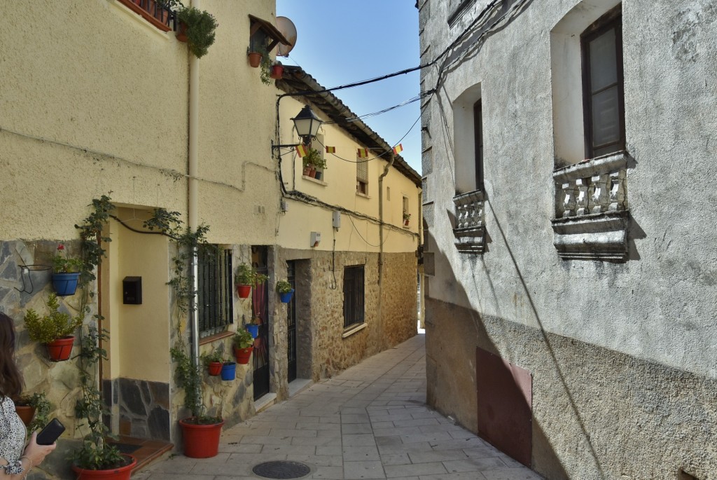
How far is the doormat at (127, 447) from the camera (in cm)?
614.6
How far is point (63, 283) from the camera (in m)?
4.695
